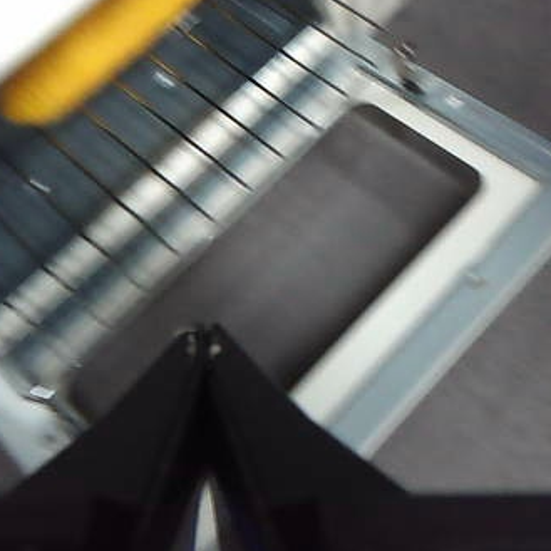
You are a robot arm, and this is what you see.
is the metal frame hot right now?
Can't tell its temperature from a photo.
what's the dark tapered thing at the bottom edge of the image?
It looks like the gripper's own jaws, with the tips together.
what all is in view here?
A metal frame with a rectangular opening, a row of thin dark wires, a blurry yellow object and the black gripper jaws.
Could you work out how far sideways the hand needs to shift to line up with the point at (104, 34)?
Left 4.7 cm.
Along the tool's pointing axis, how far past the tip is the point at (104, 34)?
25.3 cm.
